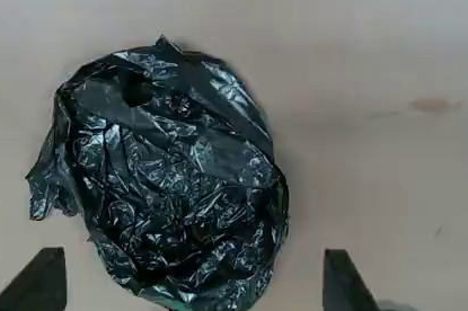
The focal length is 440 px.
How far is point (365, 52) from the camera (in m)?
0.605
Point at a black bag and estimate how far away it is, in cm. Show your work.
Location: (169, 221)
Edge pixels: (59, 87), (276, 252)
Span in the image = √((276 - 59)² + (252 - 87)²) = 273 px
Actual span ≈ 37.1 cm
Distance from the camera = focal length · actual span / span in the image = 440 · 37.1 / 273 = 59.8 cm
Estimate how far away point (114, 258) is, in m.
0.627
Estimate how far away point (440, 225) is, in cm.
67.6
